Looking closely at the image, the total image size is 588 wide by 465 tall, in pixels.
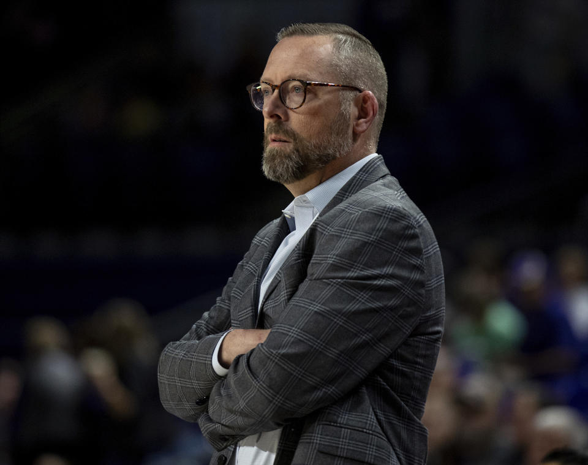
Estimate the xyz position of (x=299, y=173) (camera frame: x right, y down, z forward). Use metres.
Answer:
(0.01, -0.12, 3.75)

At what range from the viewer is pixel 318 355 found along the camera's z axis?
3.23 meters

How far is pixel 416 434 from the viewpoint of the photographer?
347 centimetres

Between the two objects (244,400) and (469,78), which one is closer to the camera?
(244,400)

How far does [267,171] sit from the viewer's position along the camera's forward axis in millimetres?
3779

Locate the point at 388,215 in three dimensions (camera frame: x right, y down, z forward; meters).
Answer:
(0.18, -0.03, 3.40)

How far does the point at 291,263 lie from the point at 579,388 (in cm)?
754

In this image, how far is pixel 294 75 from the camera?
3717 millimetres

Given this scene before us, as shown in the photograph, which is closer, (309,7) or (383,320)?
(383,320)

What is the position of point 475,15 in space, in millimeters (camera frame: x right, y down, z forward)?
(1855, -2220, 18172)

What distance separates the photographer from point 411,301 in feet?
11.0

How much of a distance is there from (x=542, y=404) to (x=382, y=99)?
4960 millimetres

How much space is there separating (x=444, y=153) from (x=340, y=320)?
482 inches

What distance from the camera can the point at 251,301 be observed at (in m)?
3.71

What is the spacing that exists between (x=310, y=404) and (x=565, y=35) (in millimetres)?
15365

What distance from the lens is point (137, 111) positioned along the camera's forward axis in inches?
677

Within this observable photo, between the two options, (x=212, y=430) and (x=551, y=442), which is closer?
(x=212, y=430)

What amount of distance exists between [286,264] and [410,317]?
1.11ft

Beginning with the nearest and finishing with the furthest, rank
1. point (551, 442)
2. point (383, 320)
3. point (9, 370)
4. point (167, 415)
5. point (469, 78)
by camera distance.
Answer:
1. point (383, 320)
2. point (551, 442)
3. point (167, 415)
4. point (9, 370)
5. point (469, 78)

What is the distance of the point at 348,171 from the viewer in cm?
376

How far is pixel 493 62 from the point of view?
714 inches

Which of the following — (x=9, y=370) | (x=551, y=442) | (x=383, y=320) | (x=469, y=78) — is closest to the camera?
(x=383, y=320)

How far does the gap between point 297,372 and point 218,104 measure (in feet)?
45.7
